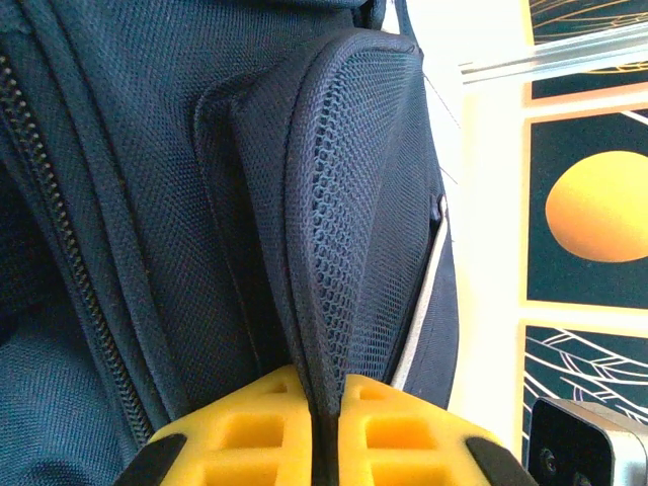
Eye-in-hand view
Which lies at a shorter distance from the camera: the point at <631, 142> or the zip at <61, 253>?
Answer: The zip at <61, 253>
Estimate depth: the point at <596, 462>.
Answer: 123mm
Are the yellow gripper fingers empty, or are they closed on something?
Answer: closed on something
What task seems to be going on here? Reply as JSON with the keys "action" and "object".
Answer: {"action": "gripping", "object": "edge of a dark blue fabric bag"}
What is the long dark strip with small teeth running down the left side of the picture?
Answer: a zip
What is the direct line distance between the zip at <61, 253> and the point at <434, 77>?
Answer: 583mm
